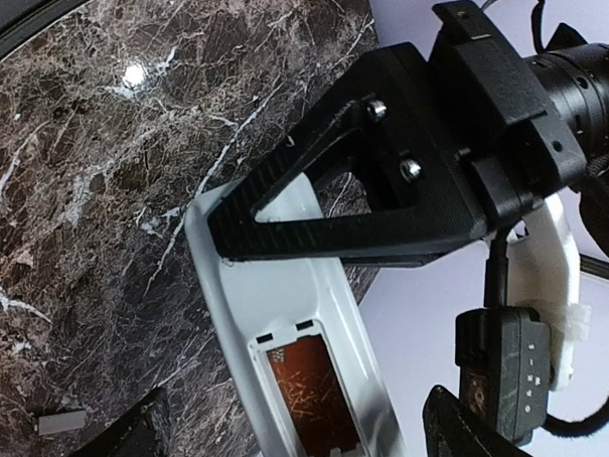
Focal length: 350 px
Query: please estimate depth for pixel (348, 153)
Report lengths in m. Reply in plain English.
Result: In this image, the depth of pixel (348, 153) is roughly 0.136 m.
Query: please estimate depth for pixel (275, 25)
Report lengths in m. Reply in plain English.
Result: In this image, the depth of pixel (275, 25) is roughly 0.345 m.
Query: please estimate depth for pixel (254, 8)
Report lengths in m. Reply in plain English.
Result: In this image, the depth of pixel (254, 8) is roughly 0.314 m.
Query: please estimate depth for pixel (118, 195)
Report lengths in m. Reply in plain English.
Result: In this image, the depth of pixel (118, 195) is roughly 0.261 m.
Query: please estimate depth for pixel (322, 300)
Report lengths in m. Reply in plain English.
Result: In this image, the depth of pixel (322, 300) is roughly 0.106 m.
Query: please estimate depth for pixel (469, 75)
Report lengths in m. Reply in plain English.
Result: In this image, the depth of pixel (469, 75) is roughly 0.077 m.
